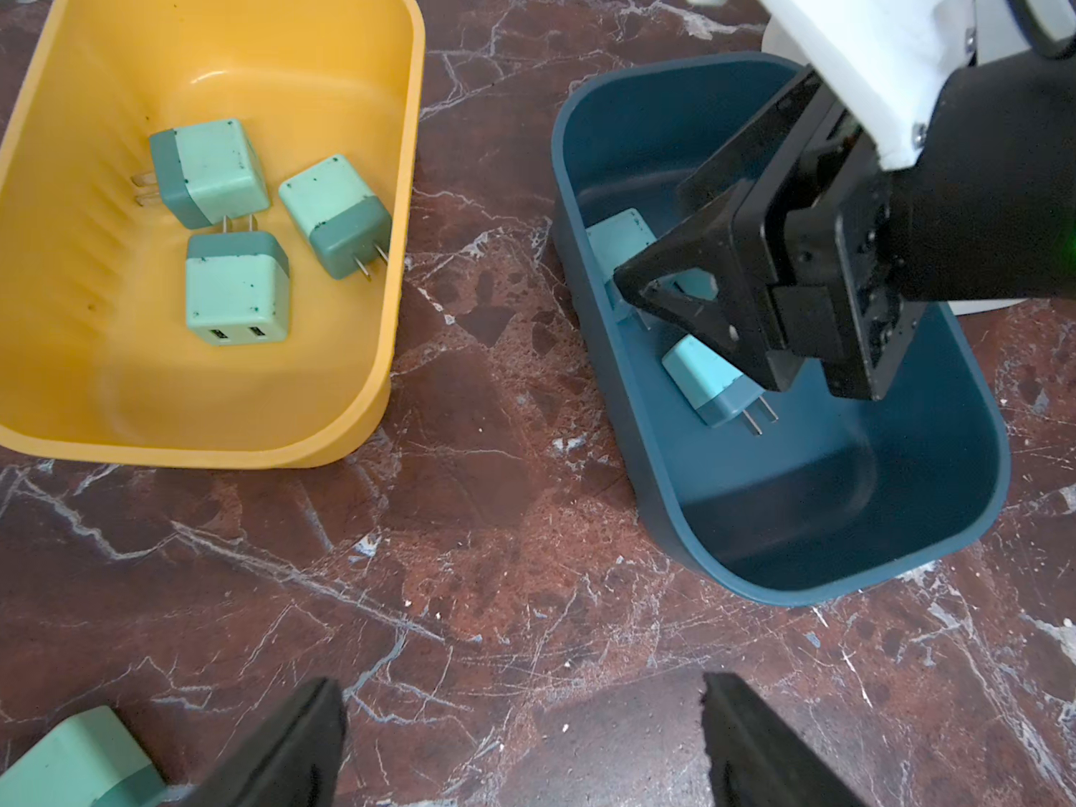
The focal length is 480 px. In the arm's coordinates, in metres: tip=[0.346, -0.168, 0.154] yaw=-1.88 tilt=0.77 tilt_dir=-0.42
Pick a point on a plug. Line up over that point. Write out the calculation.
Plug: at (205, 180)
Going straight down, the gripper lands at: (488, 631)
Gap right in the picture ≈ -0.146 m
Gap up in the picture ≈ 0.202 m
Picture right, in the arm's axes = (cos(yaw), sin(yaw)) = (cos(-1.88), sin(-1.88)) = (-0.304, -0.953)
Picture up, in the arm's axes = (-sin(yaw), cos(yaw)) = (0.953, -0.304)
Move = gap right × picture right + gap up × picture up = -0.146 × (-0.304, -0.953) + 0.202 × (0.953, -0.304) = (0.237, 0.078) m
Target = tip + move = (0.346, -0.168) + (0.237, 0.078) = (0.583, -0.090) m
Length of the move = √(0.237² + 0.078²) = 0.250 m
Lined up already (within 0.02 m)? 0.250 ≥ 0.02, so no
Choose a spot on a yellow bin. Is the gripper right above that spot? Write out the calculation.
Yellow bin: at (76, 368)
Going straight down, the gripper lands at: (488, 631)
Gap right in the picture ≈ -0.194 m
Gap up in the picture ≈ 0.111 m
Picture right, in the arm's axes = (cos(yaw), sin(yaw)) = (cos(-1.88), sin(-1.88)) = (-0.304, -0.953)
Picture up, in the arm's axes = (-sin(yaw), cos(yaw)) = (0.953, -0.304)
Move = gap right × picture right + gap up × picture up = -0.194 × (-0.304, -0.953) + 0.111 × (0.953, -0.304) = (0.165, 0.151) m
Target = tip + move = (0.346, -0.168) + (0.165, 0.151) = (0.511, -0.017) m
Length of the move = √(0.165² + 0.151²) = 0.224 m
Lined up (within 0.02 m)? 0.224 ≥ 0.02, so no
